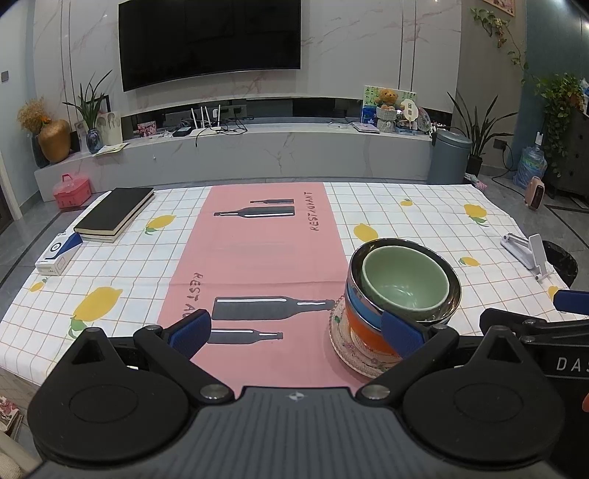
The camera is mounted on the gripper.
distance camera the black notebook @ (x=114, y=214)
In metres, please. approx. 0.548 m
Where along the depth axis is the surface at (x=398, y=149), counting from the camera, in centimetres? approx. 162.5 cm
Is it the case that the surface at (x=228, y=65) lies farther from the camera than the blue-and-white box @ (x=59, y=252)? yes
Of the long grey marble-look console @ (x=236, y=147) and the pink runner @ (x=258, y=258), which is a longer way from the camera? the long grey marble-look console
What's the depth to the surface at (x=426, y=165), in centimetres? approx. 168.3 cm
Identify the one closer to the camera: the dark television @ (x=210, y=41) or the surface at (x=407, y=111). the dark television @ (x=210, y=41)
